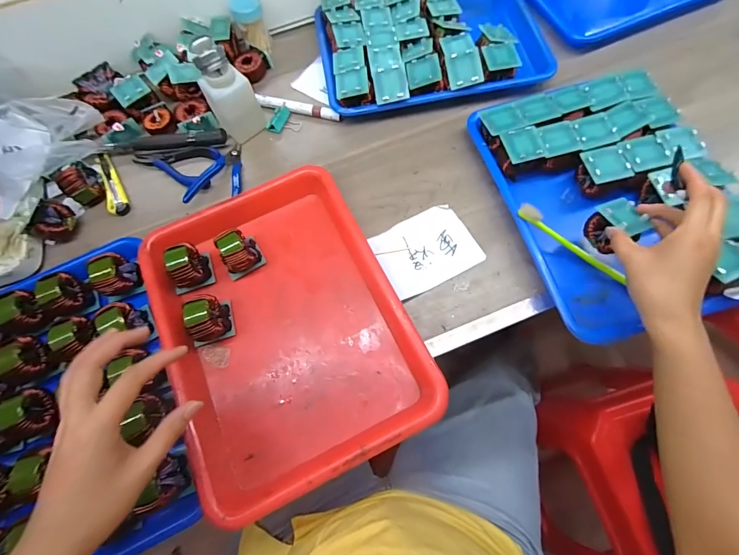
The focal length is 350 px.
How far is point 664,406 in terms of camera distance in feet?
1.040

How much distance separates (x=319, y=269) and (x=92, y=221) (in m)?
0.335

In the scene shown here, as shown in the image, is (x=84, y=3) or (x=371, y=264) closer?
(x=371, y=264)

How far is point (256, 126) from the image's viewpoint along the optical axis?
51.4cm

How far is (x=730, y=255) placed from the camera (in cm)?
37.1

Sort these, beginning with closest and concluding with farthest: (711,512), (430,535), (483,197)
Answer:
(711,512) → (430,535) → (483,197)

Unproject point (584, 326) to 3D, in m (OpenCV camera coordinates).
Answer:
(0.230, 0.052, 0.371)

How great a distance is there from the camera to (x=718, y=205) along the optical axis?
0.981 ft

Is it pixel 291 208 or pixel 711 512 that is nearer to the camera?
pixel 711 512

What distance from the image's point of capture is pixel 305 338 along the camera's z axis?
40.5 centimetres

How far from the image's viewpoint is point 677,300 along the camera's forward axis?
0.300 m

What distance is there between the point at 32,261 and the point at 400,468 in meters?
0.572

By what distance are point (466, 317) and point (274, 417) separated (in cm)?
24.0

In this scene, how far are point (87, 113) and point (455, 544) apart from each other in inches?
28.37

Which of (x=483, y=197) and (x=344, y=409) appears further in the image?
(x=483, y=197)

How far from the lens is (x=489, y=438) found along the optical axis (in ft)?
1.895

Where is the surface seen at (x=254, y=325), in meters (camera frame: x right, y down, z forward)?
(-0.137, 0.057, 0.414)

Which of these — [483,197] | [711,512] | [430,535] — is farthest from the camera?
[483,197]

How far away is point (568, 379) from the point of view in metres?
1.009

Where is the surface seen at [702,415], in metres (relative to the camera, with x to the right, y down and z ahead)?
(0.280, 0.116, 0.292)

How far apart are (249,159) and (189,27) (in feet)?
0.778

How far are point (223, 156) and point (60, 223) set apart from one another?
22.8 centimetres

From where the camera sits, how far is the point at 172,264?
15.46 inches
